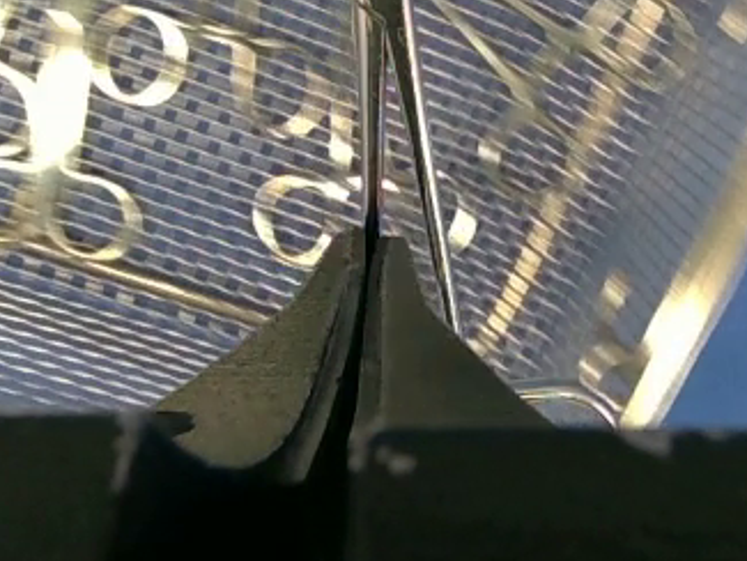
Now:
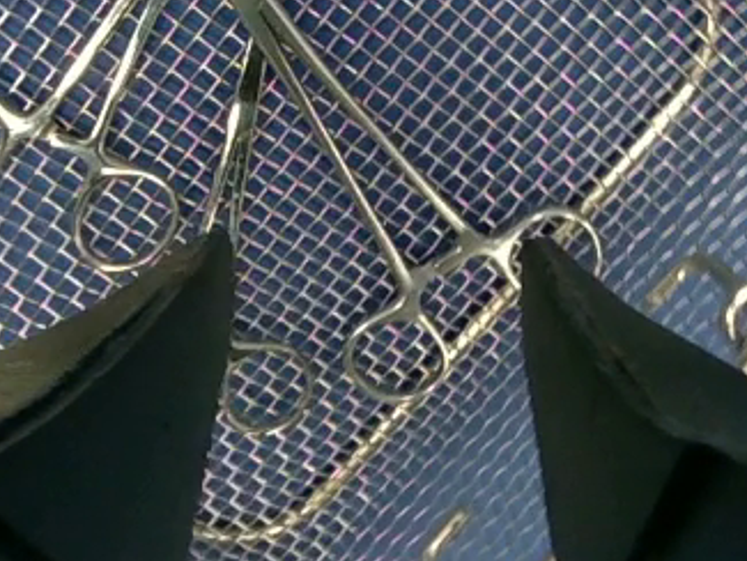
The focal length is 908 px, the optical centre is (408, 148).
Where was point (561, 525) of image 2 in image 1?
on the gripper
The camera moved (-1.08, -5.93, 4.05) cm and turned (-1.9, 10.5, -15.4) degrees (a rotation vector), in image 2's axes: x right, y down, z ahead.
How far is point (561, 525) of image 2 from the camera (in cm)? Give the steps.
In image 1: it moves with the camera, so can't triangulate
Depth ~ 10.4 cm
